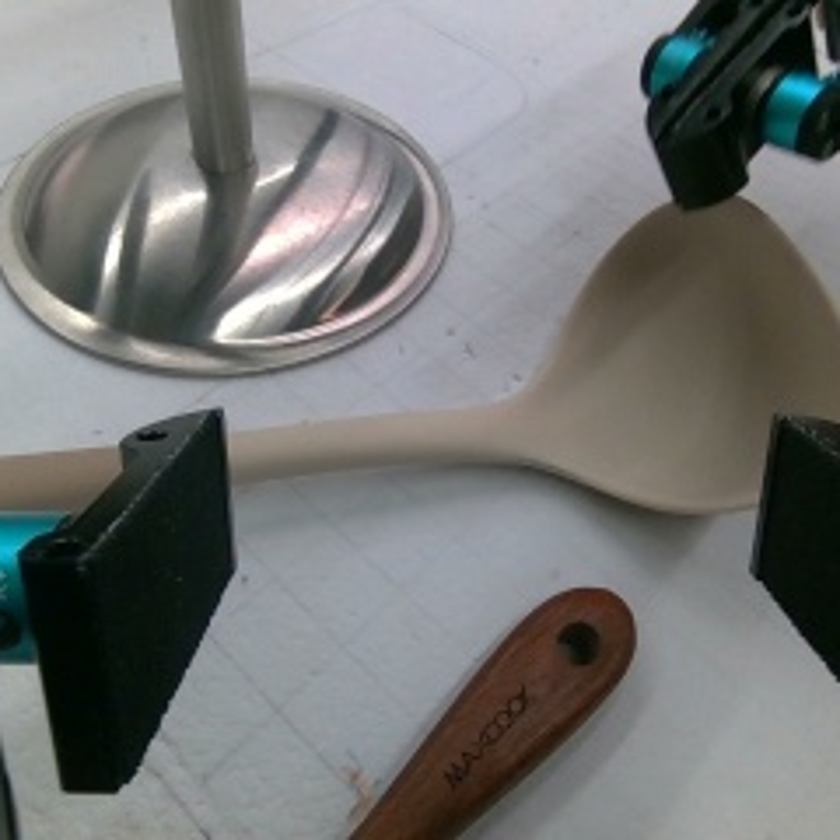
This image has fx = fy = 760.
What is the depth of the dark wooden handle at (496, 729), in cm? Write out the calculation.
Real size ≈ 2.1 cm
Edge pixels: (460, 693), (535, 767)
Size in pixels = sqrt((535 - 460)^2 + (767 - 693)^2) = 105 px
Distance from the camera = focal length * real size / size in pixels = 760 * 2.1 / 105 = 15.2 cm
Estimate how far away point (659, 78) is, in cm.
17.4
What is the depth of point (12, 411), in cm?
20.2
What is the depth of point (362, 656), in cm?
17.3
